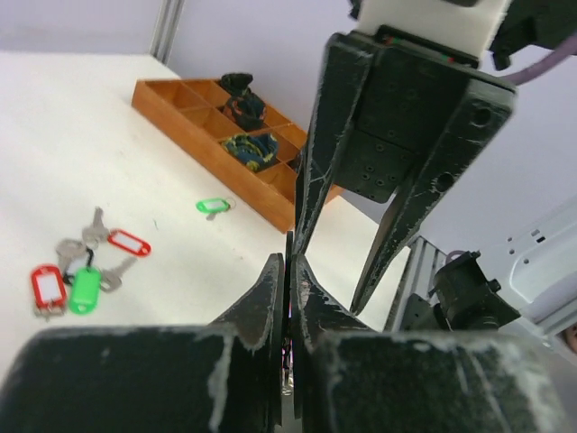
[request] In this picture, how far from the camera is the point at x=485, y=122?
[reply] 0.149 m
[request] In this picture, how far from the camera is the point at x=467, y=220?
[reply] 0.694 m
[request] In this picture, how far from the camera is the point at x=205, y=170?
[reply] 0.557 m
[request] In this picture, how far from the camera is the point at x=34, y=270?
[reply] 0.314 m
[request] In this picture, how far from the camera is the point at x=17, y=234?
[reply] 0.334 m
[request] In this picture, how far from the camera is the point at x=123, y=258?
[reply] 0.369 m
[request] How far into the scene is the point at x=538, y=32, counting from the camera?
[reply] 0.197 m
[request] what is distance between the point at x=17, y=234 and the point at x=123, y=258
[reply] 0.096 m
